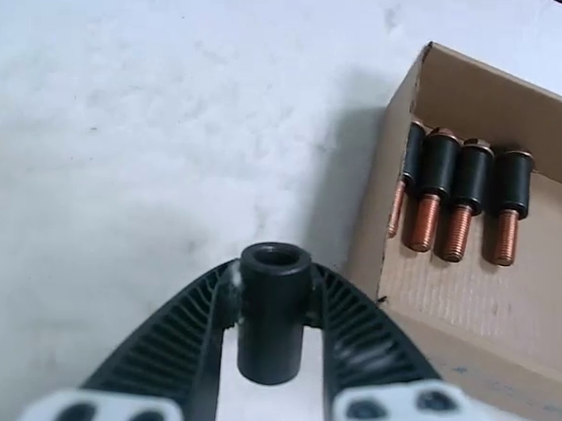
**Question:** Please verify whether the lens is less than 7 cm from the box seen at column 474, row 348. Reply YES or NO.
**Answer:** NO

**Question:** What's the distance to the surface at column 391, row 191 from the camera position in cm? Digits only.
**Answer:** 18.7

**Question:** What's the camera's distance to the black sleeve seen at column 276, row 315 in cm? Digits only.
**Answer:** 12.3

